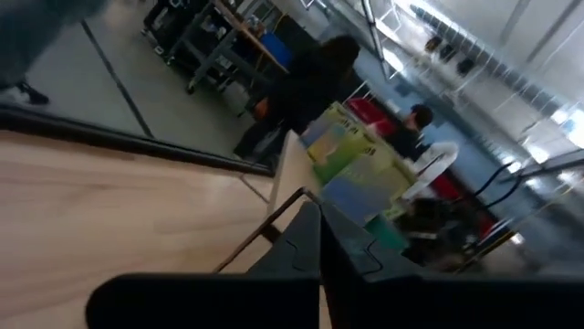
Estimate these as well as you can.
In the actual world, pixel (453, 18) is how far from pixel (228, 135) (metres)? 3.08
Is pixel (117, 259) farther from the camera than pixel (228, 135)? True or false? false
Of pixel (453, 18) and pixel (307, 155), which lies nearer to the camera? pixel (307, 155)
Give the depth of pixel (147, 15) relative to the camera. (in metres) 4.08
